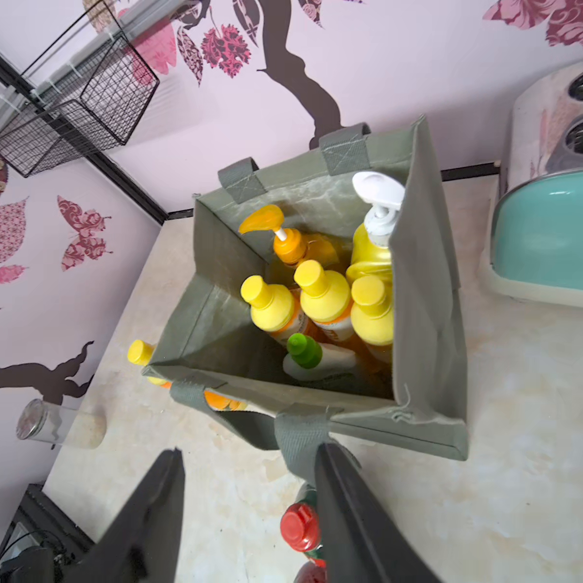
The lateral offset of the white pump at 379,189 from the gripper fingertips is 103 millimeters right.
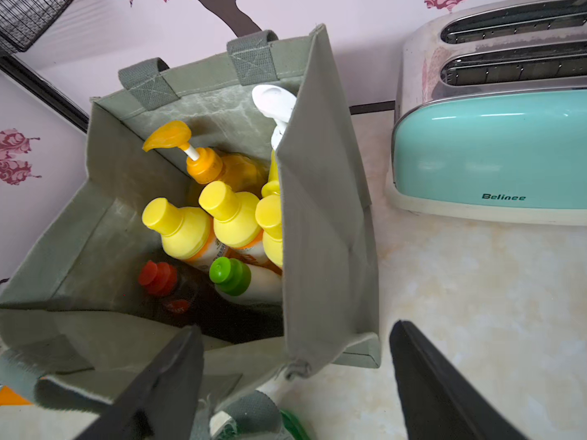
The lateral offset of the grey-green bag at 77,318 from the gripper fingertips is 178 millimeters left.
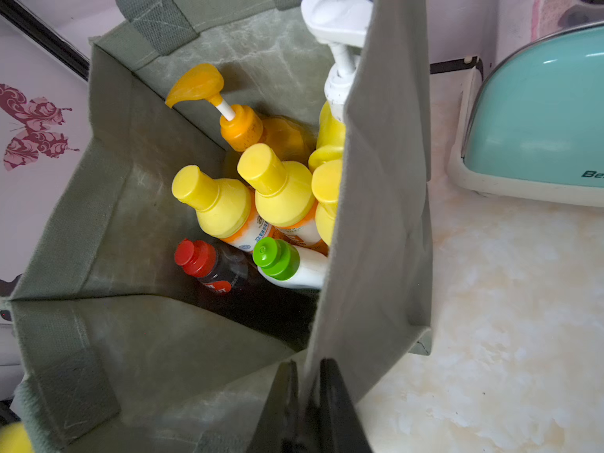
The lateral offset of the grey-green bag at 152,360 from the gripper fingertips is 107 millimeters left.
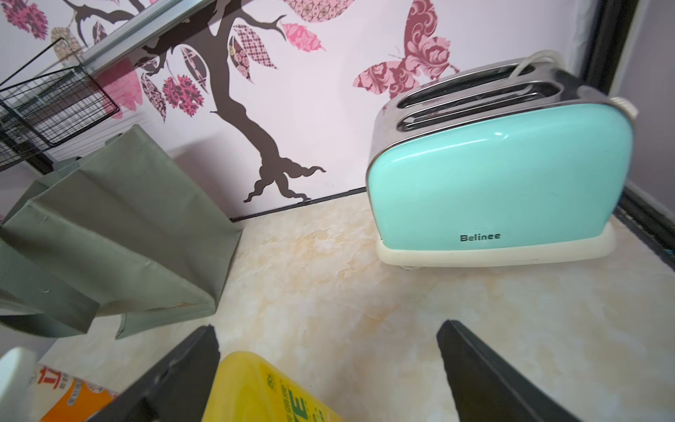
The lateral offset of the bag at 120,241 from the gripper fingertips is 313 millimeters left.
